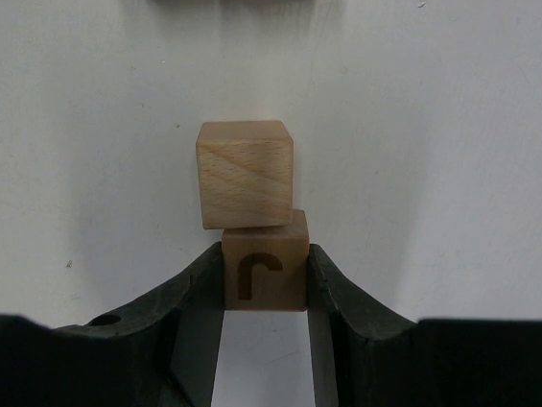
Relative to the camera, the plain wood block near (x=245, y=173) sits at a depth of 12 centimeters.
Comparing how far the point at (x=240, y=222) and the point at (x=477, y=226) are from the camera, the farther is the point at (x=477, y=226).
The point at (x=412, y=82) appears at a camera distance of 14 centimeters.
